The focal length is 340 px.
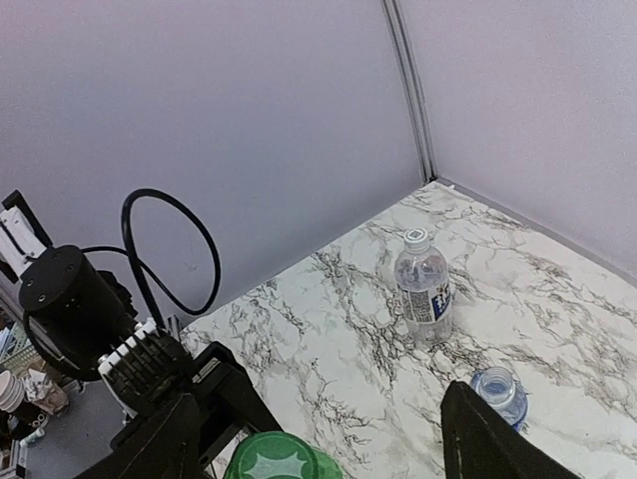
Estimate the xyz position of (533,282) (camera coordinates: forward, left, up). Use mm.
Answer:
(501, -362, -72)

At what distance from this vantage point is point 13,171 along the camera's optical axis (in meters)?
0.445

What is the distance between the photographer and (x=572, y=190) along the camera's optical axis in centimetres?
48.9

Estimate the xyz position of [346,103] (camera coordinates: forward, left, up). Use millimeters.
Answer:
(710, -63, 295)

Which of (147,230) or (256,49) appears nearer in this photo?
(256,49)

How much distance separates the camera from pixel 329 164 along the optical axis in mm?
751

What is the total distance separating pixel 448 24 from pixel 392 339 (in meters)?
0.586

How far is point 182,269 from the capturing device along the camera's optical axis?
690 mm

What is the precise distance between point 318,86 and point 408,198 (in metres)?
0.338

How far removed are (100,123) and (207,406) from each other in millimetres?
544

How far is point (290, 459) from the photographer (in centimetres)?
12.4

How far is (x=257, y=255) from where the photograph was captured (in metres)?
0.758

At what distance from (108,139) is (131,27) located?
0.205 m

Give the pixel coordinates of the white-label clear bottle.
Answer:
[423, 291]

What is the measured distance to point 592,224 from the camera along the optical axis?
474 mm

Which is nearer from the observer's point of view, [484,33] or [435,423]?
[435,423]

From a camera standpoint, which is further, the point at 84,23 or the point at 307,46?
the point at 307,46

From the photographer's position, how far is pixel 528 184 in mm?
586
